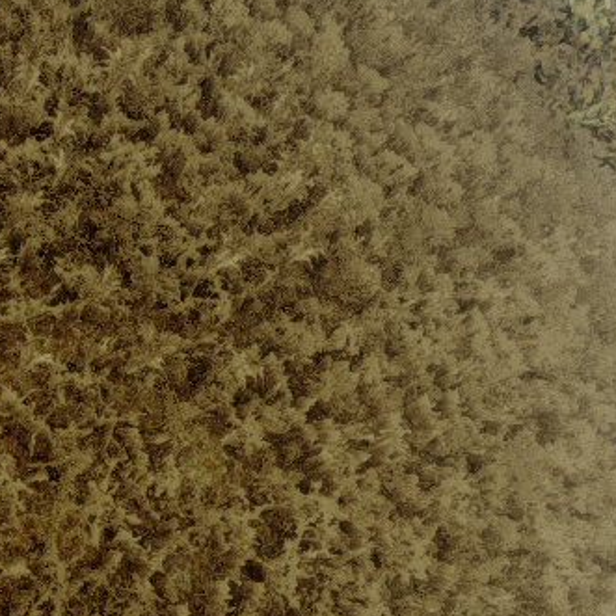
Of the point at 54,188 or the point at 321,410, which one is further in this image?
the point at 321,410

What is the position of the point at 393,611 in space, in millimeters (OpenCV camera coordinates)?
(828, 3107, 6067)

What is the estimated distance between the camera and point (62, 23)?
226 inches

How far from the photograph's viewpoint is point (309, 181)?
653 cm

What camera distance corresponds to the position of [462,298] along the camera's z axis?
27.4 feet

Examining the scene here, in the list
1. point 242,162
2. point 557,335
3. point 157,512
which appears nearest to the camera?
point 157,512

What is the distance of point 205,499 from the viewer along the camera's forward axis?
205 inches

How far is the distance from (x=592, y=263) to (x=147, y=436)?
8.34 meters

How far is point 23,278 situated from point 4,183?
855 millimetres

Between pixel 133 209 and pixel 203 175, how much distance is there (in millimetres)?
1514

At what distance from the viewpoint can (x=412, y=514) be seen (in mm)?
6640

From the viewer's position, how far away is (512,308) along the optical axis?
851cm

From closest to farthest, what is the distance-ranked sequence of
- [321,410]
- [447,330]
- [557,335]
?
[321,410] → [447,330] → [557,335]

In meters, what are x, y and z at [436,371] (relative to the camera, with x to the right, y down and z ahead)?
(1.49, 0.81, 7.58)

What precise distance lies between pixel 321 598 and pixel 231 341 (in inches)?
103

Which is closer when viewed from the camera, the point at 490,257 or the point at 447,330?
the point at 447,330

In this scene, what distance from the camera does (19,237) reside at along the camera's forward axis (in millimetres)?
4764

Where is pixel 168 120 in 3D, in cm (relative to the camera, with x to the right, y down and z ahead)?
(-147, -190, 607)

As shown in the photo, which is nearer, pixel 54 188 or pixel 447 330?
pixel 54 188

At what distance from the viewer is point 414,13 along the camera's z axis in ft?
31.5

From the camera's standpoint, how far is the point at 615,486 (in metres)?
8.24

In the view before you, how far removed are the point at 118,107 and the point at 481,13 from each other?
24.6 ft

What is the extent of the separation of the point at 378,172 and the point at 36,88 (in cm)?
441
